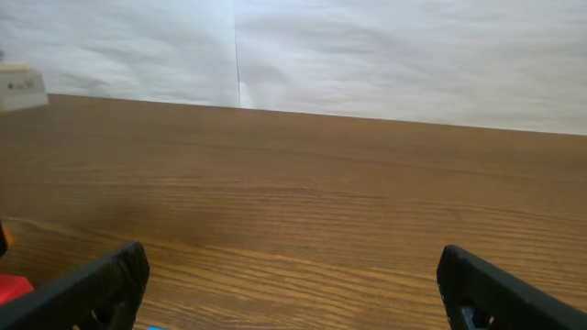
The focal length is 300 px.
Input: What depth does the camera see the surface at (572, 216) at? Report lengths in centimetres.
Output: 38.0 cm
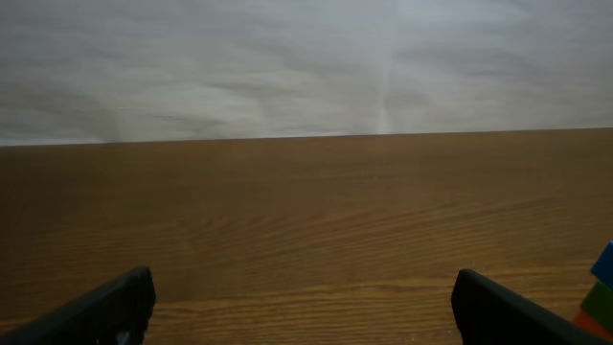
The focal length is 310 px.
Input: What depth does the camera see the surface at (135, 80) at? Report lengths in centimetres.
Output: 55.7 cm
